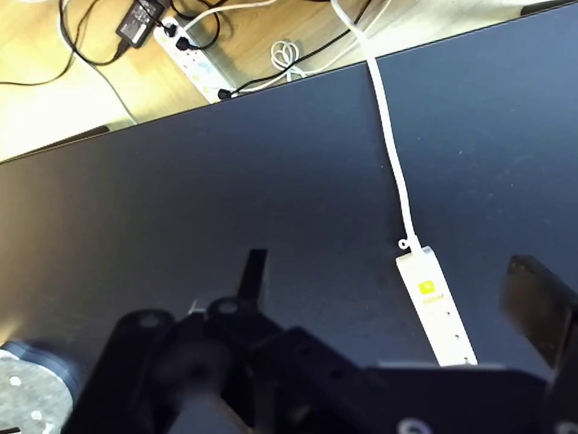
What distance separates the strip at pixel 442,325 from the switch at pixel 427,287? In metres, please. about 0.070 metres
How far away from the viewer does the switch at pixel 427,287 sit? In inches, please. about 22.6 inches
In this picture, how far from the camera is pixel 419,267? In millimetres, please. about 568 millimetres
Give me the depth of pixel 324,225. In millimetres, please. about 592 millimetres
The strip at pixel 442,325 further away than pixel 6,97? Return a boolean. false
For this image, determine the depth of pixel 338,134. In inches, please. about 21.5 inches
